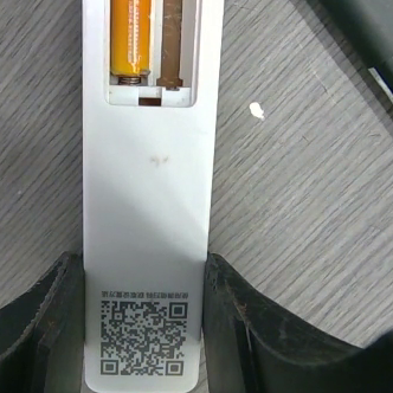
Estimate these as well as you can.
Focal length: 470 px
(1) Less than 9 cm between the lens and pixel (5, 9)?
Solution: no
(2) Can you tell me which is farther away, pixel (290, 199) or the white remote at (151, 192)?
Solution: My answer is pixel (290, 199).
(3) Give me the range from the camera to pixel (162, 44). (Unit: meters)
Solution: Around 0.120 m.
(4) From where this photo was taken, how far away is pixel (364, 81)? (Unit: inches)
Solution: Approximately 5.7 in.
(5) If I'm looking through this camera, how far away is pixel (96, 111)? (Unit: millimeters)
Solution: I'd estimate 118 mm.
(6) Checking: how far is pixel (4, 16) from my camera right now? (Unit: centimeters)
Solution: Close to 13.0 cm.
